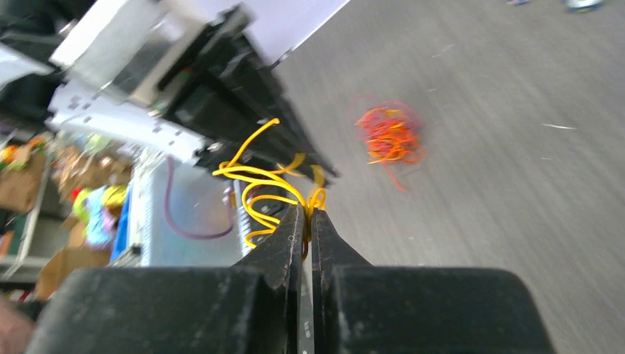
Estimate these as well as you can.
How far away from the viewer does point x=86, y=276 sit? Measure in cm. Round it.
Roughly 3 centimeters.
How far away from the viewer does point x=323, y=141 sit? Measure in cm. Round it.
Roughly 55 centimeters.
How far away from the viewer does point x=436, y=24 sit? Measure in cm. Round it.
Roughly 48 centimeters.
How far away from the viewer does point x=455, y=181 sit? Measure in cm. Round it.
Roughly 39 centimeters.
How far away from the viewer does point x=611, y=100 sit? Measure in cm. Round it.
Roughly 32 centimeters.
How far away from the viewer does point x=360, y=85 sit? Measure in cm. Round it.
Roughly 54 centimeters.
